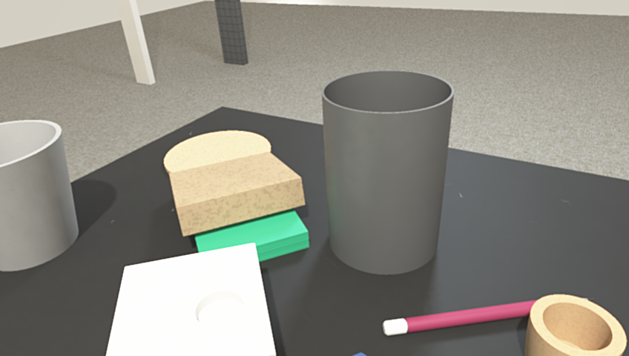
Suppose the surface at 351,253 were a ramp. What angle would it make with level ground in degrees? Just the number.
90
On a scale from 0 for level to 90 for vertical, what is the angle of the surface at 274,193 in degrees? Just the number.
78
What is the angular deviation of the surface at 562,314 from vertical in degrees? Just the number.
2
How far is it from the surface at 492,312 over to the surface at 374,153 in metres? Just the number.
0.101
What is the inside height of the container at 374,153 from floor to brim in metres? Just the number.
0.095
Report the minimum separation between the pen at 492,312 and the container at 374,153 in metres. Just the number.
0.038
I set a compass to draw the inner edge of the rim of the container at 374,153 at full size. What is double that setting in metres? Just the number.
0.069
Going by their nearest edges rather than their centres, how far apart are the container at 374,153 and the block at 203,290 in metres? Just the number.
0.052
